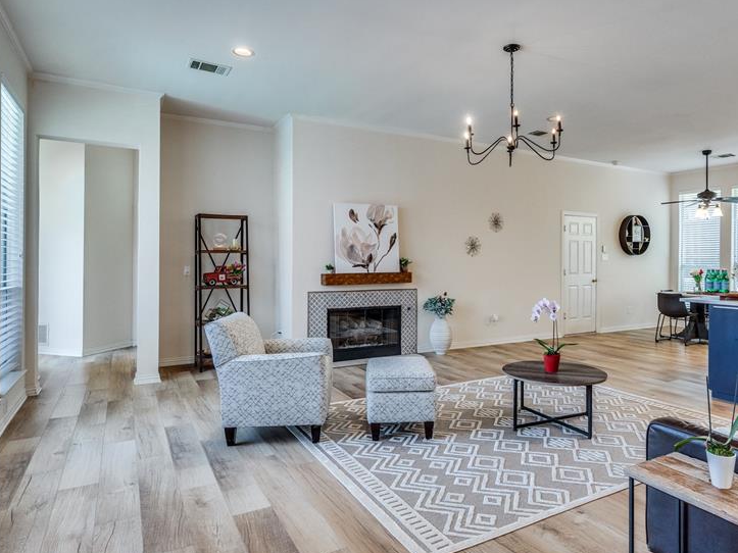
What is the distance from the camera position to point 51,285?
6.85 m

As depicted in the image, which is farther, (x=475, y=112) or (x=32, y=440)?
(x=475, y=112)

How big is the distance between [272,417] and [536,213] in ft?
17.4

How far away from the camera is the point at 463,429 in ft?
11.7

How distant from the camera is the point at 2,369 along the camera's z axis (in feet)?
13.8

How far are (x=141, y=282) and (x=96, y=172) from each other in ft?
8.72

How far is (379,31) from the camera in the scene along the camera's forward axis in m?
3.42

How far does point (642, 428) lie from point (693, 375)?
210 centimetres

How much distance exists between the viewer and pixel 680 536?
1801 mm

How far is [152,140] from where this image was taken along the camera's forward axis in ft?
16.4

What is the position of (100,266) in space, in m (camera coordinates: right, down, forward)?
(-3.49, -0.14, 6.94)

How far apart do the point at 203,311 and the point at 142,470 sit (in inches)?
119

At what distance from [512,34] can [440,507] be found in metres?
3.03

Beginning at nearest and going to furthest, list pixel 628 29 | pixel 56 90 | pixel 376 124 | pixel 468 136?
pixel 628 29
pixel 468 136
pixel 56 90
pixel 376 124

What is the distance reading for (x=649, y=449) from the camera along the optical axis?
1.96 m

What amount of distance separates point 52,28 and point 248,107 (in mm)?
1956

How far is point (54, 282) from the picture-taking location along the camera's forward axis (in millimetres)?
6826

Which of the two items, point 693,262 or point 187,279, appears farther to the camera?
point 693,262

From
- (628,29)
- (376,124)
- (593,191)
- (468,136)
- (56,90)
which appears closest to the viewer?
(628,29)

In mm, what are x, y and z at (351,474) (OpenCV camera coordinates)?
(-86, 1129, 2900)

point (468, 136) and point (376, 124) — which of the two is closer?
point (468, 136)

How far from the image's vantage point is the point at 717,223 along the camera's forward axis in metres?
7.83

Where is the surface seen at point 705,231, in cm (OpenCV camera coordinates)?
(580, -78, 802)
